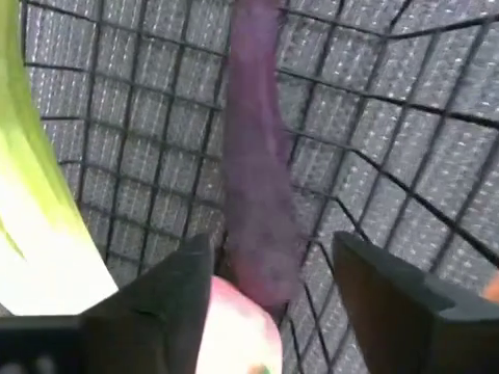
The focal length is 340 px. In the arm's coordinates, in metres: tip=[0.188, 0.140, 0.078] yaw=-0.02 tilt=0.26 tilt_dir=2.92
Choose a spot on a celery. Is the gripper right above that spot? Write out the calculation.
Celery: at (0, 165)
Where the gripper would land: (304, 173)
Offset right in the image ~ -0.083 m
Offset up in the image ~ 0.025 m
Image right, in the arm's axes = (cos(yaw), sin(yaw)) = (cos(-0.02), sin(-0.02)) = (1.000, -0.020)
Image up, in the arm's axes = (-sin(yaw), cos(yaw)) = (0.020, 1.000)
Move = offset right * image right + offset up * image up = -0.083 * (1.000, -0.020) + 0.025 * (0.020, 1.000) = (-0.083, 0.027) m
Target = tip + move = (0.188, 0.140) + (-0.083, 0.027) = (0.105, 0.167) m
Length of the move = sqrt((-0.083)**2 + 0.027**2) = 0.087 m
Lined up (within 0.02 m)? 0.087 >= 0.02, so no
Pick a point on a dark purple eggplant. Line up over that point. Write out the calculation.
Dark purple eggplant: at (255, 156)
Where the gripper would land: (304, 173)
Offset right in the image ~ -0.028 m
Offset up in the image ~ 0.008 m
Image right, in the arm's axes = (cos(yaw), sin(yaw)) = (cos(-0.02), sin(-0.02)) = (1.000, -0.020)
Image up, in the arm's axes = (-sin(yaw), cos(yaw)) = (0.020, 1.000)
Move = offset right * image right + offset up * image up = -0.028 * (1.000, -0.020) + 0.008 * (0.020, 1.000) = (-0.028, 0.009) m
Target = tip + move = (0.188, 0.140) + (-0.028, 0.009) = (0.160, 0.149) m
Length of the move = sqrt((-0.028)**2 + 0.009**2) = 0.029 m
Already lined up (within 0.02 m)? 0.029 >= 0.02, so no
